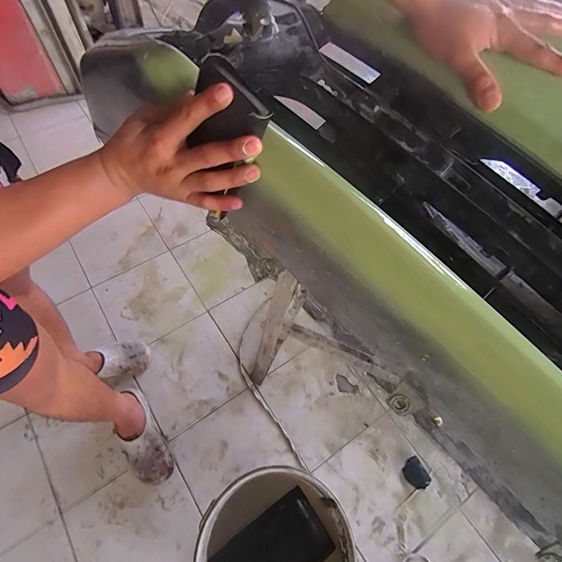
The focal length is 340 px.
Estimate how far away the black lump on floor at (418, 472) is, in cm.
97.9
